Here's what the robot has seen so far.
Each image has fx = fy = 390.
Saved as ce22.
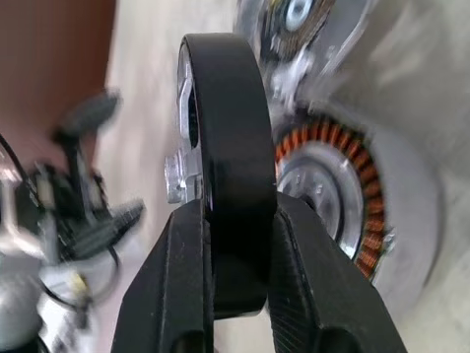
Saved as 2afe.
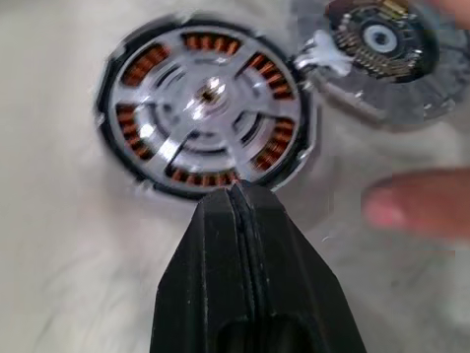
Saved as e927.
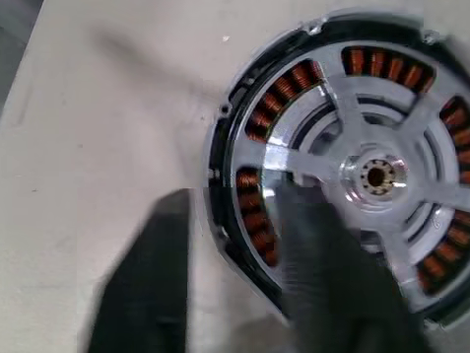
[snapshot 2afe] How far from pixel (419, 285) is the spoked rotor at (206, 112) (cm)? approximately 12.1 cm
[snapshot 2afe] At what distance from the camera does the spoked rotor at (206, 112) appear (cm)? approximately 16.9 cm
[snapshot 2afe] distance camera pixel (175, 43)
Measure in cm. approximately 18.0 cm
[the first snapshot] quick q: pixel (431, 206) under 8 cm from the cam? no
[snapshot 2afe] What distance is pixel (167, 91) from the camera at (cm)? approximately 17.2 cm
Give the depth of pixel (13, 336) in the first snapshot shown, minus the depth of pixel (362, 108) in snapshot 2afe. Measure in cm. 14.8 cm
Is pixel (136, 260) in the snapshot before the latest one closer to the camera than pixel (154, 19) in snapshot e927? no
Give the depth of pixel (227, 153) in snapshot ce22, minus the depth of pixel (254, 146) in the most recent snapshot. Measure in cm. -3.4 cm
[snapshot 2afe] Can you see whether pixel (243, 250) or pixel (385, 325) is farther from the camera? pixel (385, 325)
